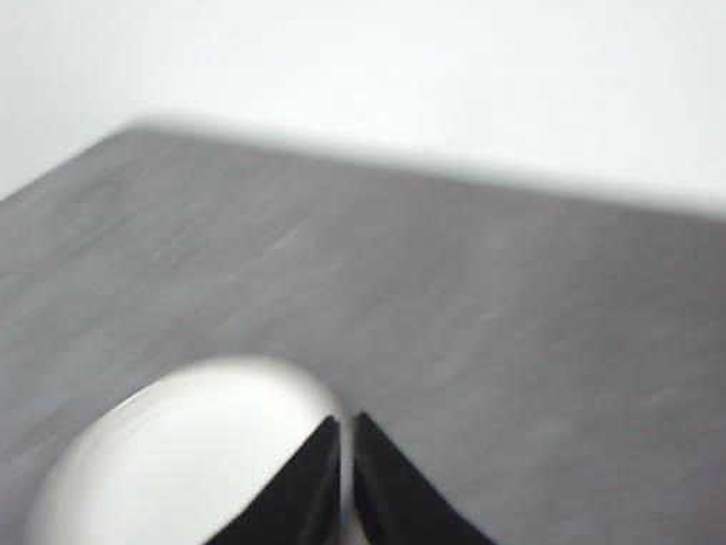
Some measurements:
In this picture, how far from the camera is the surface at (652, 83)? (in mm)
626
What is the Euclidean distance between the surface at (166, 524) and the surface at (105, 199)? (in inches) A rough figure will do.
21
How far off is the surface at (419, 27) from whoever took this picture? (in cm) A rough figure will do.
69
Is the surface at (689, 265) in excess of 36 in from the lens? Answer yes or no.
no
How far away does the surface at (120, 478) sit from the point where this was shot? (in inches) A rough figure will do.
19
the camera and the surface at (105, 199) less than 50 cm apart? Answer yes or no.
no
